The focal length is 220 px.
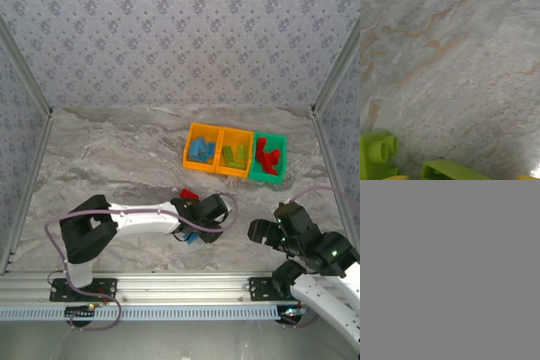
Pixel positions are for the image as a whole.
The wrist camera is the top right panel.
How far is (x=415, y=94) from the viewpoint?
0.385 feet

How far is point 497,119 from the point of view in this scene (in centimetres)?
11.4

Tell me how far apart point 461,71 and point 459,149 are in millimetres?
42

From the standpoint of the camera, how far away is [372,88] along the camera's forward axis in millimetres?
119

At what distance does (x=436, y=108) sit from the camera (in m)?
0.116

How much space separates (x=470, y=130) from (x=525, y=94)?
0.035m

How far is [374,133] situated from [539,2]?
10.6cm

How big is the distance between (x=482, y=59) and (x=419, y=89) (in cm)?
3.7

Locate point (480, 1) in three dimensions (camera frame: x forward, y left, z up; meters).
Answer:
(0.119, -0.016, 0.047)

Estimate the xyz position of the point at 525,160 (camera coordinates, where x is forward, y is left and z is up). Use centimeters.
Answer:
(11.1, -4.0, -3.7)

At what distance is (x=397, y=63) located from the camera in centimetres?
11.9

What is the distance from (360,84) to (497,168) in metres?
0.085

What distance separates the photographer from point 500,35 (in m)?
0.117

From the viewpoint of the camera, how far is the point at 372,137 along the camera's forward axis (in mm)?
93

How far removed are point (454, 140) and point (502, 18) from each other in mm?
69

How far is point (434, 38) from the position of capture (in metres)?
0.119

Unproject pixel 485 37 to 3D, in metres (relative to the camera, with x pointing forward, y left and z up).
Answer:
(0.118, -0.019, 0.027)

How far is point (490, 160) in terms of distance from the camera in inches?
4.42
